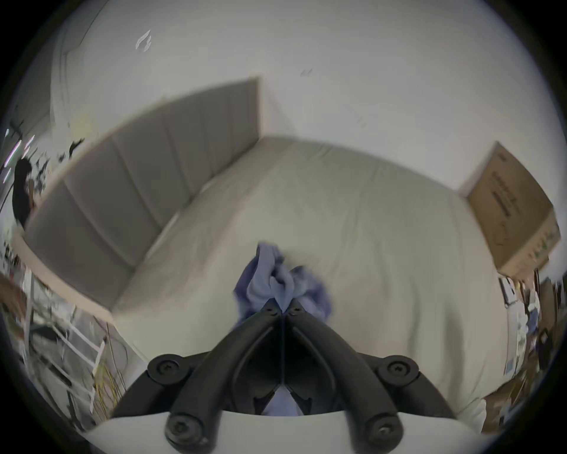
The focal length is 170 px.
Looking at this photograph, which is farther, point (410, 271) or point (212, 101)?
point (212, 101)

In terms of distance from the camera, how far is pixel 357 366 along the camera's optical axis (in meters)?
0.044

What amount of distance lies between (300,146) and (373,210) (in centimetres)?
55.9

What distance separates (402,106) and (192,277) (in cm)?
114.7

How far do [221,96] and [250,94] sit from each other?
0.245 meters

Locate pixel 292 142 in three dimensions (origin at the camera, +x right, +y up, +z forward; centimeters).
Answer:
(5.1, 49.9, 90.4)

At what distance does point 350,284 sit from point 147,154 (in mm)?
619

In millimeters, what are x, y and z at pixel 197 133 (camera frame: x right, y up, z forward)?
(-292, 319, 462)

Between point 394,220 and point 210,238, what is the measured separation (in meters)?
0.608

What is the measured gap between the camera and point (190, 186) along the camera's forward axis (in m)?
0.517

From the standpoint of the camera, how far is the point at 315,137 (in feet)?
2.921

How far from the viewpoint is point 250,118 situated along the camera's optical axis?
733 millimetres

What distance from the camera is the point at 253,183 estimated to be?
24.71 inches

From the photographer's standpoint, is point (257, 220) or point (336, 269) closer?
point (336, 269)

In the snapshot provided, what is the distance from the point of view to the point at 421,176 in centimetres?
75.9

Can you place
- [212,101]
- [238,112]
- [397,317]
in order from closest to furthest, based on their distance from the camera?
[397,317], [212,101], [238,112]

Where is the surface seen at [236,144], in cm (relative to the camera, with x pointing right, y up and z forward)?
(-21.9, 38.9, 70.5)

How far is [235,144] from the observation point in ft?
2.269

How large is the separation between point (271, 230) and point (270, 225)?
2.1 centimetres

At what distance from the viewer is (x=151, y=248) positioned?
1.372ft

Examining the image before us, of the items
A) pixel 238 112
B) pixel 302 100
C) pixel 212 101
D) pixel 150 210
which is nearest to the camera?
pixel 150 210

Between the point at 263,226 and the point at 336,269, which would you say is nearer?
the point at 336,269

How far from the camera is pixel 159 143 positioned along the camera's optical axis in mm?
340
